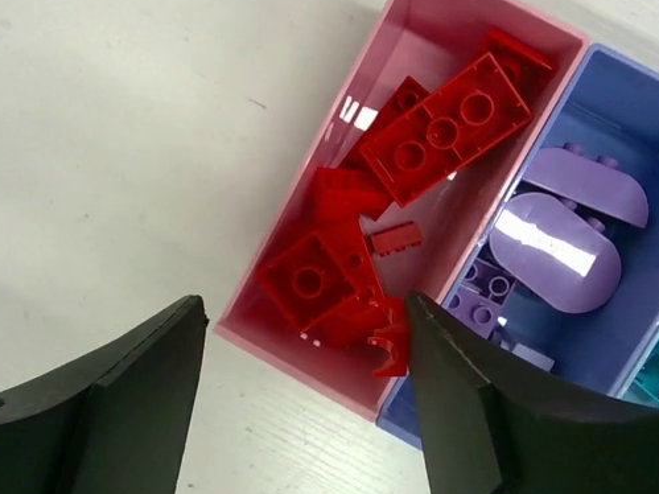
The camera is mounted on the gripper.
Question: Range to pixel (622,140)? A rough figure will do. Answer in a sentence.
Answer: From the lens, pixel (622,140) is about 10 in away.

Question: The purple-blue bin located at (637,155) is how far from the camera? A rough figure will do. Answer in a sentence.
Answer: From the lens, the purple-blue bin located at (637,155) is about 10 in away.

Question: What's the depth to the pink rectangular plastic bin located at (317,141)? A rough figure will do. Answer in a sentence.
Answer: The camera's distance to the pink rectangular plastic bin located at (317,141) comes out to 8 in.

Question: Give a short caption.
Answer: Sorting toy bricks by color

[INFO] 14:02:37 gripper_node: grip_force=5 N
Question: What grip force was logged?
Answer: The logged grip force was 5 N.

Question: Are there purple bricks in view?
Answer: Yes, there are purple bricks in the blue bin.

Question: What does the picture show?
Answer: A gripper's two dark fingers are over a pale surface and bins of toy building bricks sorted by color.

